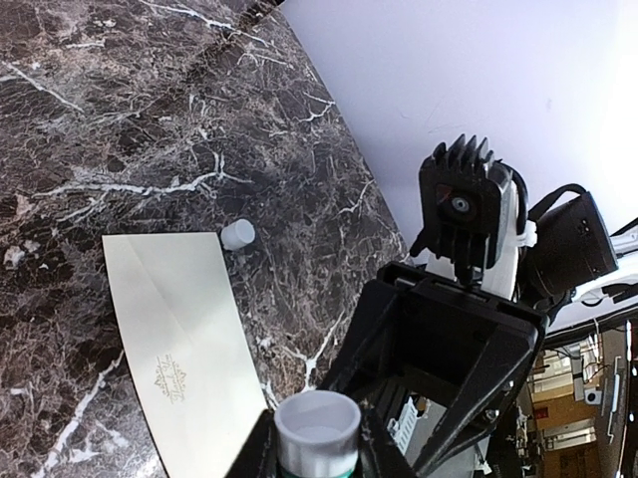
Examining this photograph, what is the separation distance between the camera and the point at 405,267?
0.622ft

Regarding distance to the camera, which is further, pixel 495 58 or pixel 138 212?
pixel 495 58

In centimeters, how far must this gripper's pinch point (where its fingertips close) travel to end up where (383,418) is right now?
39.2

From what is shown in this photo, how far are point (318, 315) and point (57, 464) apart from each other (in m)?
0.30

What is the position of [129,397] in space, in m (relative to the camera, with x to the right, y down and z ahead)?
(-0.122, 0.106, 0.191)

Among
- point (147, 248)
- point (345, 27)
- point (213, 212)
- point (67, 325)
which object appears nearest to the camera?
point (67, 325)

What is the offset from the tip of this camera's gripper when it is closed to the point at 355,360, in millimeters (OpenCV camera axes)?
(17, 0, 53)

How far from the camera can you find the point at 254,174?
0.38m

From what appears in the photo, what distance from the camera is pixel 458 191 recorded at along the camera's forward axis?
12.9 centimetres

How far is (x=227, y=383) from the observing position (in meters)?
0.26

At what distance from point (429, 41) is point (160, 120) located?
568 millimetres

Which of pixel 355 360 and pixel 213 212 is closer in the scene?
pixel 355 360

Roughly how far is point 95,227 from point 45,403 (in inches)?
4.97

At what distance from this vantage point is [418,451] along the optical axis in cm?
46.3

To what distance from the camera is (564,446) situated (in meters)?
3.33

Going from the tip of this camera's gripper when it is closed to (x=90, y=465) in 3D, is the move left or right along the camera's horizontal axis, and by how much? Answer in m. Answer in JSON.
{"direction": "left", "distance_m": 0.140}

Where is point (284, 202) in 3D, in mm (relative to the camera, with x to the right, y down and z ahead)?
(-31, -45, 405)

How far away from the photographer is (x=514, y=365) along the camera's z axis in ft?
0.39

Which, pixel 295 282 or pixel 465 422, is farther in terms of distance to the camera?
pixel 295 282

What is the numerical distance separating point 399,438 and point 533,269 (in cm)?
36.0

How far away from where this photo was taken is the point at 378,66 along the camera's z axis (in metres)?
0.66

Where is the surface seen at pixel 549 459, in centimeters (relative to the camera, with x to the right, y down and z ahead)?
(342.8, 314.4, 335.4)

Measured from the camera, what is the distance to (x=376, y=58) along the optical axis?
2.142 feet

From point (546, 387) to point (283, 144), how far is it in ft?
18.42

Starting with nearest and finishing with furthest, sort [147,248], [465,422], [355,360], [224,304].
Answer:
[465,422]
[355,360]
[147,248]
[224,304]

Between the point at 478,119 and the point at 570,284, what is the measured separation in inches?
21.04

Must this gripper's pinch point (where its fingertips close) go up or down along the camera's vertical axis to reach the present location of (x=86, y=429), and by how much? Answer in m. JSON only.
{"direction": "down", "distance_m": 0.064}
